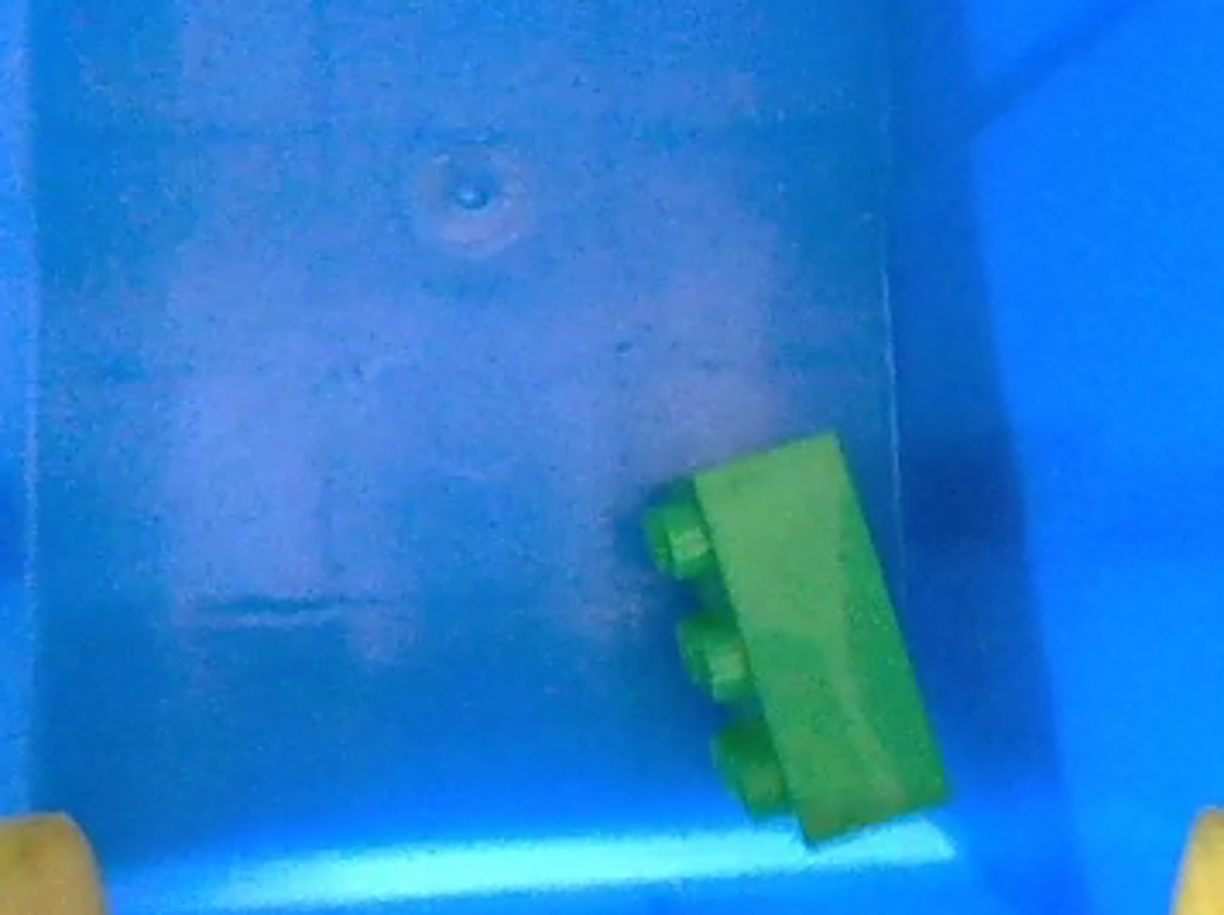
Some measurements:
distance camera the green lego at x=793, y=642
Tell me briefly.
It's 0.167 metres away.
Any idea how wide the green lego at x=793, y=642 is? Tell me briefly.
About 0.026 metres.
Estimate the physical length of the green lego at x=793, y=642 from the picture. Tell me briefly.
Best guess, 0.047 metres.
